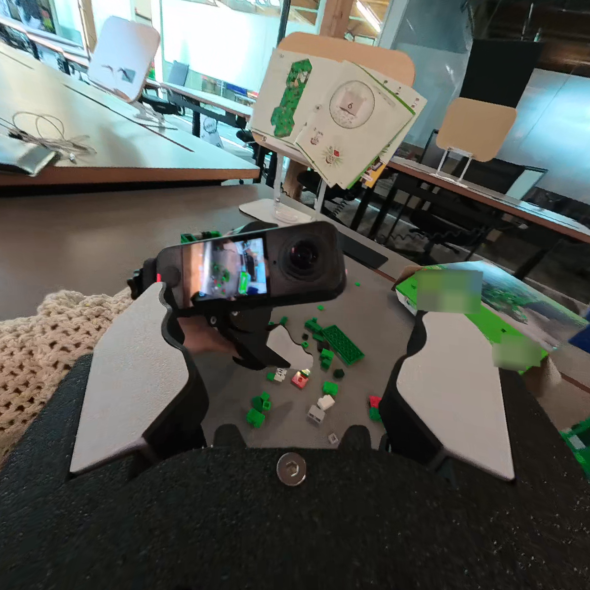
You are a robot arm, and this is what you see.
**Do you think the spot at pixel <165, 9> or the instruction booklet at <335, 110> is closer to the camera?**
the instruction booklet at <335, 110>

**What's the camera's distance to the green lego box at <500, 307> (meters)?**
0.429 meters

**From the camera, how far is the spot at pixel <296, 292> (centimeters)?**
13.4 centimeters

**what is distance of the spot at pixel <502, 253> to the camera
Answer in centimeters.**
342.3 centimeters

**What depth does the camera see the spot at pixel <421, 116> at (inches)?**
126.8 inches

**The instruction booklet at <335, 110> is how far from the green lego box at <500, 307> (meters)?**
0.472 meters

